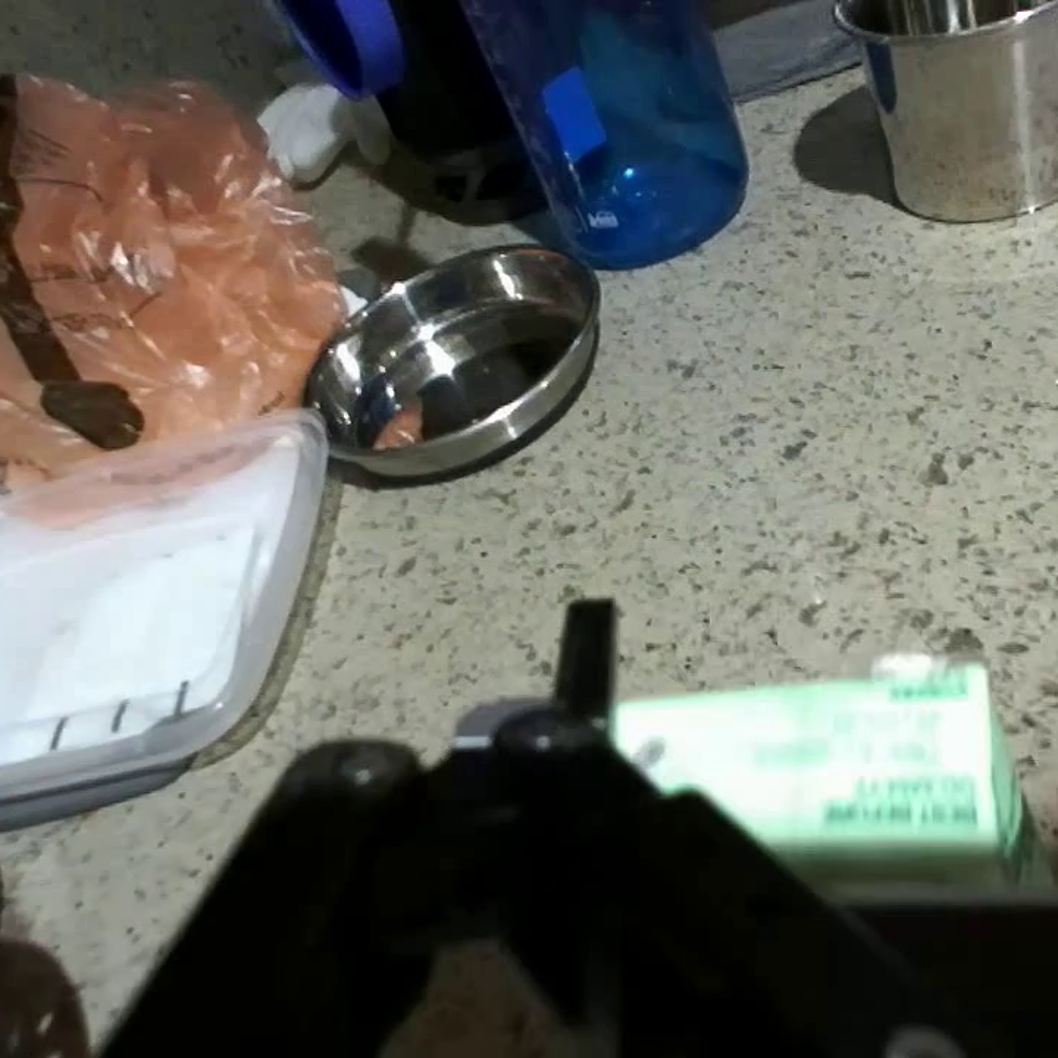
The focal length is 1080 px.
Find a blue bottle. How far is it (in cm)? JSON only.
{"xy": [603, 63], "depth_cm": 40.3}
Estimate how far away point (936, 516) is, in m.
0.312
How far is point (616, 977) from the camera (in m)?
0.101
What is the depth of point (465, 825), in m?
0.113
